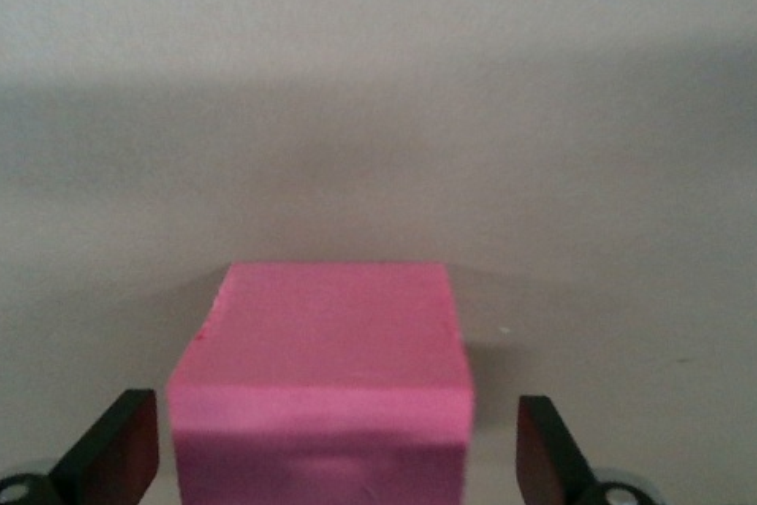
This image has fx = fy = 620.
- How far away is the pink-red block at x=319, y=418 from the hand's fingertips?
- Roughly 0.049 m
